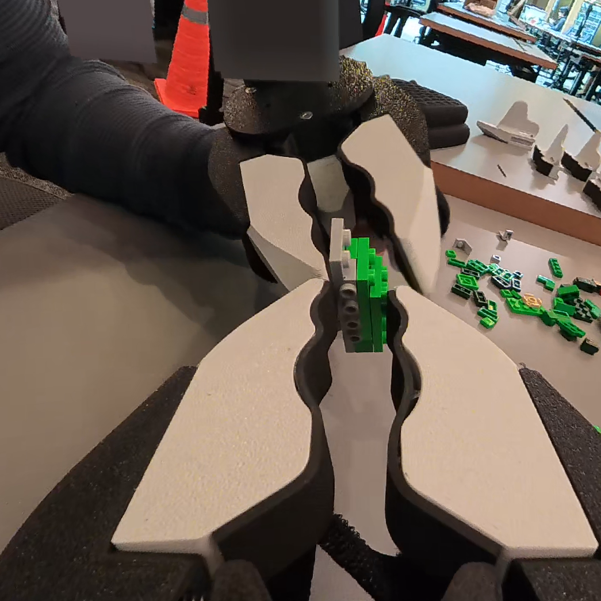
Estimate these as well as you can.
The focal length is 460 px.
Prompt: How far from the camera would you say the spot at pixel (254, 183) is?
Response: about 19.9 cm

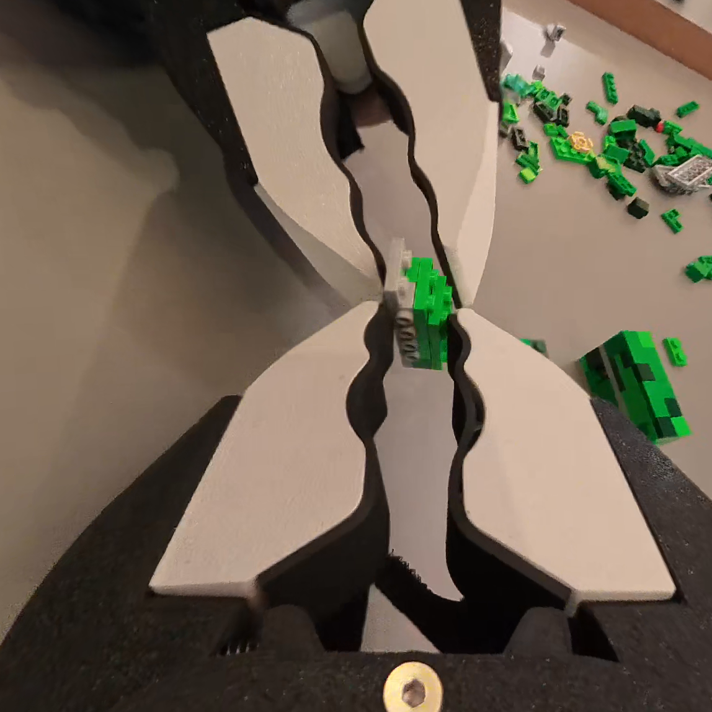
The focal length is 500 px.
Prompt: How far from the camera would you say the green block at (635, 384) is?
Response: about 19.6 cm

